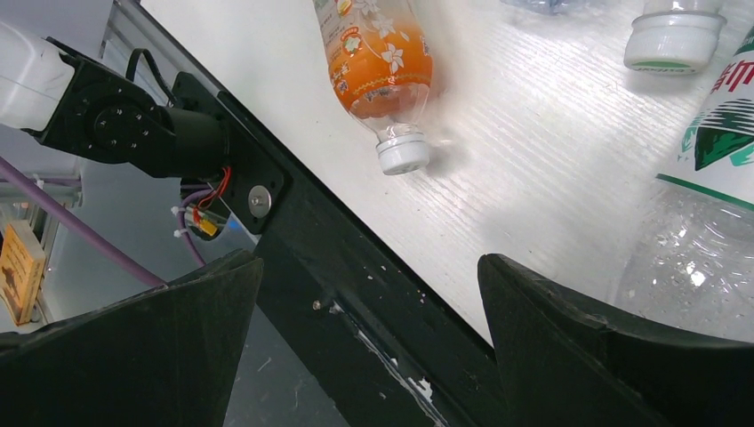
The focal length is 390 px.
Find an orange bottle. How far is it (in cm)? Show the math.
Position in the image: (372, 36)
Edge pixels: (335, 91), (432, 71)
Span in the image = sqrt((432 - 335)**2 + (91 - 71)**2) = 99 px
Actual span ~ 5.9 cm
Distance from the camera = focal length * actual span / span in the image = 390 * 5.9 / 99 = 23.2 cm
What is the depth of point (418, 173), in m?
0.269
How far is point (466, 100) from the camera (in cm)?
24.8
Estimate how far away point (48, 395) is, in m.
0.055
